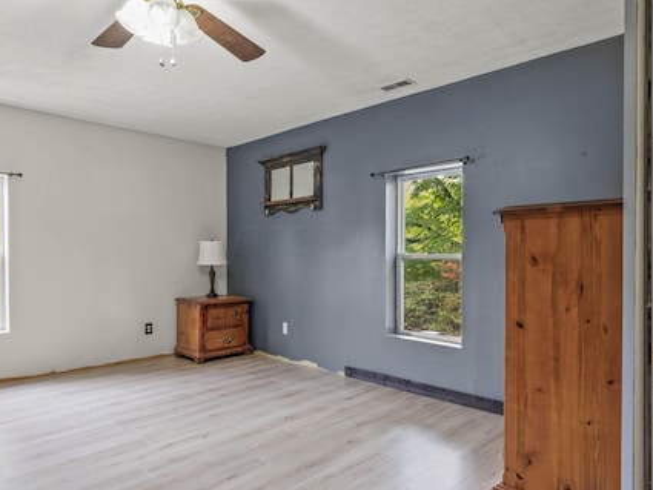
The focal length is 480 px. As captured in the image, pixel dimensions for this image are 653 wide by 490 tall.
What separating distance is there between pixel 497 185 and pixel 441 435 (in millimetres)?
1739

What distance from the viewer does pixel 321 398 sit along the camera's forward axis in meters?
3.74

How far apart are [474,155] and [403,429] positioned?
6.53 ft

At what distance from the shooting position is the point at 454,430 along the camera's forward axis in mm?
3065

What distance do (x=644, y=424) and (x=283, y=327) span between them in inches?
152

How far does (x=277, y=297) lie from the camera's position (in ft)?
16.9

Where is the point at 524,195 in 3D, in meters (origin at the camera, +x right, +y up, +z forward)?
(1.35, 0.34, 3.23)

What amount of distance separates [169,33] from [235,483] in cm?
219

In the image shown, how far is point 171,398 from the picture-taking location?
376 cm

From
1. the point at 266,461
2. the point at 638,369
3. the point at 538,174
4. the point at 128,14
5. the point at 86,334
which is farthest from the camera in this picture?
the point at 86,334

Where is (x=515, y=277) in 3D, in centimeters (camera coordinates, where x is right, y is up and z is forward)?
(84, -14, 212)

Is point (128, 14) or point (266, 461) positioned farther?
point (266, 461)

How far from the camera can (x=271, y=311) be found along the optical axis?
5.23 meters

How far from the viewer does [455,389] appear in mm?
3603

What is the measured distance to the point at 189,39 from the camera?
2239 mm

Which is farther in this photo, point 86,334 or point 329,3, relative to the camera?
point 86,334

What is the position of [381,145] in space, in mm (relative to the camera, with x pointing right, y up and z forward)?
(482, 868, 4127)

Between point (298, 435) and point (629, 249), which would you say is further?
point (298, 435)

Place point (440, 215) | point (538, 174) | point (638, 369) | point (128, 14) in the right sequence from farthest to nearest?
1. point (440, 215)
2. point (538, 174)
3. point (128, 14)
4. point (638, 369)

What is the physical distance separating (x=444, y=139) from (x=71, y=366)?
4.00 m

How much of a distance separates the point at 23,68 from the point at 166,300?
2707 mm

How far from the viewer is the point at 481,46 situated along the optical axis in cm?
298

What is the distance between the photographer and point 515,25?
2.69 metres
